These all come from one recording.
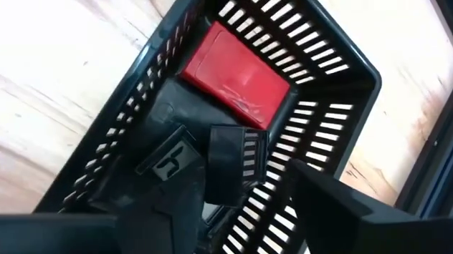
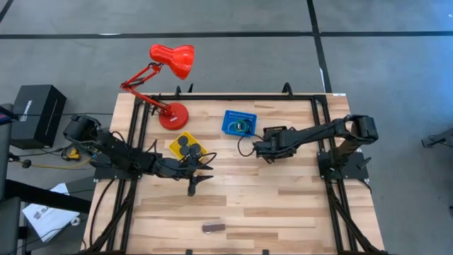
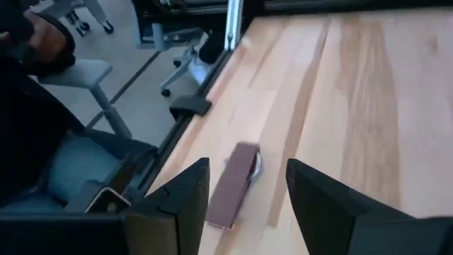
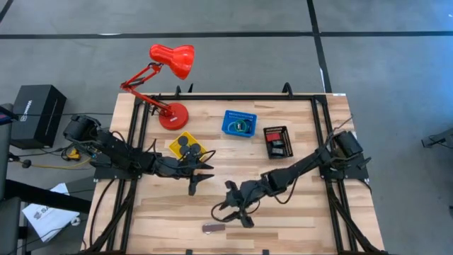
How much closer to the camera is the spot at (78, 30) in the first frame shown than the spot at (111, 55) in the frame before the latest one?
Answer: 2013 millimetres
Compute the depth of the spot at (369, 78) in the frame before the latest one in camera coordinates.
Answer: 284 millimetres
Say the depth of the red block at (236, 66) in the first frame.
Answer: 135 millimetres
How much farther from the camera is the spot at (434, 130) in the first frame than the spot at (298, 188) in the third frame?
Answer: 160 millimetres
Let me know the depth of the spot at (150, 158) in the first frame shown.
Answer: 131 millimetres
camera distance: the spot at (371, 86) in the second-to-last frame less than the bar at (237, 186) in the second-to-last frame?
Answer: no
